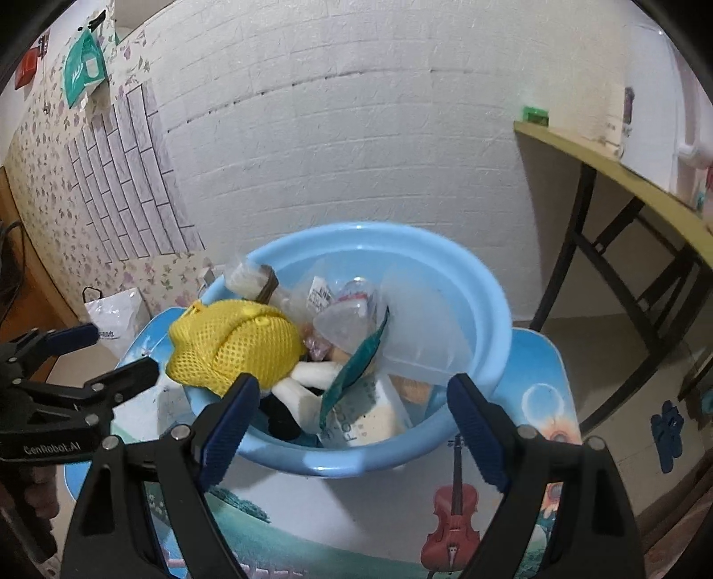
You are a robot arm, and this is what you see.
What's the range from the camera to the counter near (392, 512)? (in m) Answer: Estimated at 0.156 metres.
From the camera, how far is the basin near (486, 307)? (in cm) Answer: About 18.3 centimetres from the camera.
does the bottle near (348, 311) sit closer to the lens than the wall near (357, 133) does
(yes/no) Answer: Yes
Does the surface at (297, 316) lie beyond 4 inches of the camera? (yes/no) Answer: Yes
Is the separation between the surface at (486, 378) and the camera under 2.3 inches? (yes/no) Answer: No
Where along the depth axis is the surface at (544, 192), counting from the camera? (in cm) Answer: The surface at (544, 192) sits about 54.5 centimetres away.
